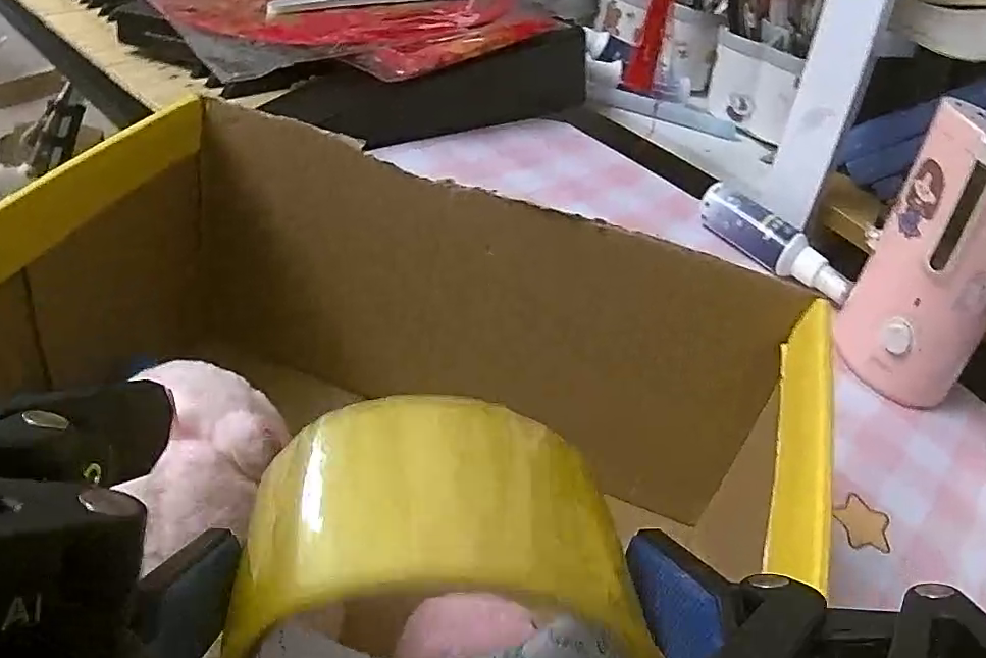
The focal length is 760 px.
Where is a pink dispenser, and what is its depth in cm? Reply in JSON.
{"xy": [980, 187], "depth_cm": 29.4}
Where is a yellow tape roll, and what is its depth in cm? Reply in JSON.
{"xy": [403, 495], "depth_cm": 10.9}
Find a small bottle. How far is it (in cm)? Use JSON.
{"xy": [765, 237], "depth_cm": 45.0}
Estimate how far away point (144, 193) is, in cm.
25.3
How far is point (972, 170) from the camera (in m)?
0.295
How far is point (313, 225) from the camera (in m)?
0.274
